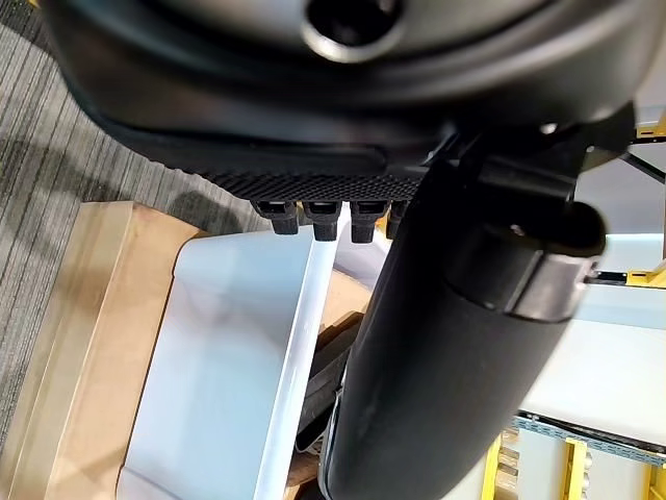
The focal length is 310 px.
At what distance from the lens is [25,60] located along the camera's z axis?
46.8 cm

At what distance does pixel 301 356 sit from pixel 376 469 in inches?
11.08

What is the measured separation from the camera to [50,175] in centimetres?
51.7

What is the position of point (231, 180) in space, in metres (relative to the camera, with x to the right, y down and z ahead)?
(-0.034, -0.024, 0.092)

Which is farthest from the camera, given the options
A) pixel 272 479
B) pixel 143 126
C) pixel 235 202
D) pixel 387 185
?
pixel 235 202

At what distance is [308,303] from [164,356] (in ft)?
0.938

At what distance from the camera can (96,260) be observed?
47.9 centimetres

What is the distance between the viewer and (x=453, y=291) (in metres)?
0.064

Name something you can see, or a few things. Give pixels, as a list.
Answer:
- box wall (230,354)

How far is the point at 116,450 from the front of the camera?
48.0cm

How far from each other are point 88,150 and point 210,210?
0.866 ft

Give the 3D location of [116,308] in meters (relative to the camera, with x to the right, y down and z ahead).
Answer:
(-0.340, 0.065, 0.463)

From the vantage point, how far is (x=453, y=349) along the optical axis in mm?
68

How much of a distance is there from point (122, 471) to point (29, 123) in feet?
1.834

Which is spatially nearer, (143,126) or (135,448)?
(143,126)

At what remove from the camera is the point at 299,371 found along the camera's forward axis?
358 mm

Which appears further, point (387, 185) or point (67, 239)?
point (67, 239)

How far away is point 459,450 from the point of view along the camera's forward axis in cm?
8.1
